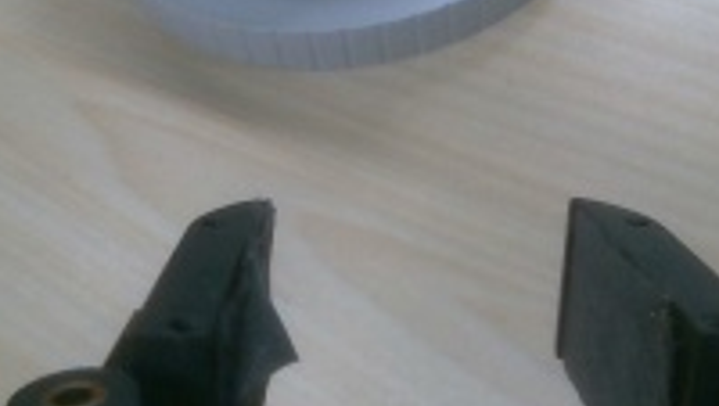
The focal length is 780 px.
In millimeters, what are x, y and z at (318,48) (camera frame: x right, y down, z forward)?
(-12, -45, 226)

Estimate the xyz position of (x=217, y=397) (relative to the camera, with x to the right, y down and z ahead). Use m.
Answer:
(-0.013, 0.018, 0.073)

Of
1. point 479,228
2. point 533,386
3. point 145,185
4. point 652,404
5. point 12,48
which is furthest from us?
point 12,48

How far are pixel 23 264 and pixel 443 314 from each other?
0.369 ft

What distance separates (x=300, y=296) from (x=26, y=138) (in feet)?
0.34

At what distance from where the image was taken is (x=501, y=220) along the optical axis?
0.20m

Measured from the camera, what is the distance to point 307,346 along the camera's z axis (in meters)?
0.18

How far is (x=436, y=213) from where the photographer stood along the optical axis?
0.655ft

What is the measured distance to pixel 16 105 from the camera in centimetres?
24.0

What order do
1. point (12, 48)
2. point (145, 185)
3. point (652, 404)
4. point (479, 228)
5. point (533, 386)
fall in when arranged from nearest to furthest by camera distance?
point (652, 404)
point (533, 386)
point (479, 228)
point (145, 185)
point (12, 48)

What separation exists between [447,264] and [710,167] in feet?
0.23

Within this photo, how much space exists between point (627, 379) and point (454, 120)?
0.14m

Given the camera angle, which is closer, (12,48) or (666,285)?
(666,285)

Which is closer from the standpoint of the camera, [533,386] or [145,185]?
[533,386]

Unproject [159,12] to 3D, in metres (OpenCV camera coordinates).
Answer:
(-0.062, -0.059, 0.242)

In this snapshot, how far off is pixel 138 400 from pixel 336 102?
164 mm

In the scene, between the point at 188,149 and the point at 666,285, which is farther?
the point at 188,149

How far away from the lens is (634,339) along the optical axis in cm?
8.3

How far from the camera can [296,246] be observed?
0.20 meters

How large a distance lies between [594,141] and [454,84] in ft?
0.14

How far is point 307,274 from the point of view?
0.638 ft

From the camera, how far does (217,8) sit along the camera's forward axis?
0.761ft

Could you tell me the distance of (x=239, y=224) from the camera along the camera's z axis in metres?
0.10
